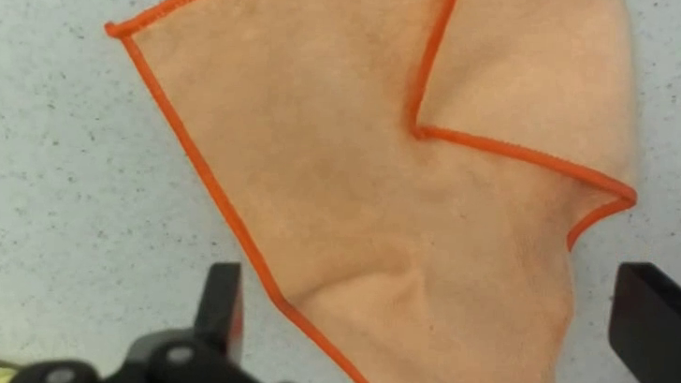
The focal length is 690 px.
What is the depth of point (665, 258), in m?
0.35
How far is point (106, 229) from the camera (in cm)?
33.3
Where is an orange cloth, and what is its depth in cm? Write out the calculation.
Pixel: (387, 69)
Edges: (256, 269), (629, 41)
Apparent span = √((629 - 256)² + (269 - 41)²) = 437 px
Actual span ≈ 18.8 cm
Distance from the camera = focal length × actual span / apparent span = 690 × 18.8 / 437 = 29.7 cm
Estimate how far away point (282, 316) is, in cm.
35.7
